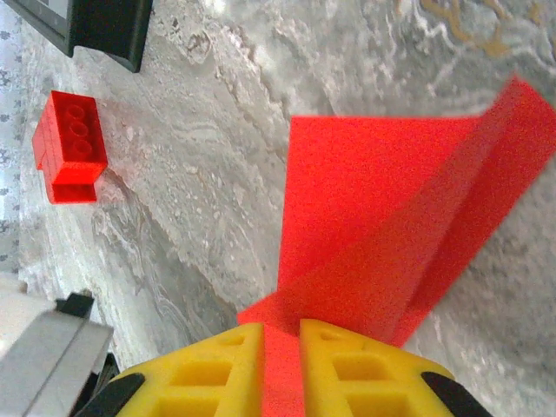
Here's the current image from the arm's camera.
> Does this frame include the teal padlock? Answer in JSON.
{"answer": false}
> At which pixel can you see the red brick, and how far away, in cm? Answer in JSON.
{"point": [69, 148], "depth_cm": 26}
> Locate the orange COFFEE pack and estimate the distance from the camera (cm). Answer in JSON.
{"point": null, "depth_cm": null}
